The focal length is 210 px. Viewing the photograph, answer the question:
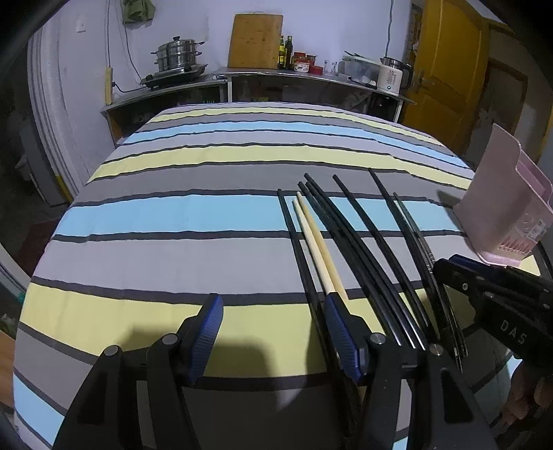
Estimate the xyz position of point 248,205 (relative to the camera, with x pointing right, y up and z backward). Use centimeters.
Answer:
(-2.1, 3.1, -17.9)

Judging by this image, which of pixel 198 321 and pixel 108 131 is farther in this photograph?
pixel 108 131

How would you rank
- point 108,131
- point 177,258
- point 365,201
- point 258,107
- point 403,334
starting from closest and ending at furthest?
point 403,334 → point 177,258 → point 365,201 → point 258,107 → point 108,131

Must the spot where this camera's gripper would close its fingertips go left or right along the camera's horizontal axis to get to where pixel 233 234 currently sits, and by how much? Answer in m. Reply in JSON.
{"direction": "left", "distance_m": 0.030}

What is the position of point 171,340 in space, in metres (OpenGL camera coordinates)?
(-0.041, -0.039, -0.071)

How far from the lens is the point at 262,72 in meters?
0.865

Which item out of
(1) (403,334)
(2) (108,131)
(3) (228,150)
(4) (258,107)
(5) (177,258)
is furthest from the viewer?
(2) (108,131)

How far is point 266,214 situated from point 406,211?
5.71 inches

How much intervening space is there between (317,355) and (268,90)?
1478 millimetres

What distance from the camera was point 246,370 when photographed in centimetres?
9.9

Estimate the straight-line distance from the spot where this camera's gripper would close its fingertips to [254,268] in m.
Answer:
0.024

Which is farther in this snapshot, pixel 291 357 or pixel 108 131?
pixel 108 131

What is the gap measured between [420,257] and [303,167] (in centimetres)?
15.1

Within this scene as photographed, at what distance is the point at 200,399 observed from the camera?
3.37 inches

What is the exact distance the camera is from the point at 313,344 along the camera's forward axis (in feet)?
0.363

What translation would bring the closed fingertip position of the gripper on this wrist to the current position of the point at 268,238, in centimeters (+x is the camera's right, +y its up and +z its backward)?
(-0.4, 3.7, -2.7)

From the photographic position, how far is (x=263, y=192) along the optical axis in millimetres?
191

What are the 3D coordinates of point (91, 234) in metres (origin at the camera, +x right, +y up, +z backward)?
(-0.173, 0.007, -0.146)

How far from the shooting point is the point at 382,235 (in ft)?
0.544

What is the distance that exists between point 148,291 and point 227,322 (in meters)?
0.059

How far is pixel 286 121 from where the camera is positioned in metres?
0.325

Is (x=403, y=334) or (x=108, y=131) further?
(x=108, y=131)

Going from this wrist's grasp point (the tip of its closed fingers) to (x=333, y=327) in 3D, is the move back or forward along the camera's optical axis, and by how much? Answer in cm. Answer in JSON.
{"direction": "back", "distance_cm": 4.1}

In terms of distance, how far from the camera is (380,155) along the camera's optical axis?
0.874ft

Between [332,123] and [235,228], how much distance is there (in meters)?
0.306

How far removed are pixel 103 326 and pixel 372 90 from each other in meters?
1.341

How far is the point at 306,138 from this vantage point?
0.277m
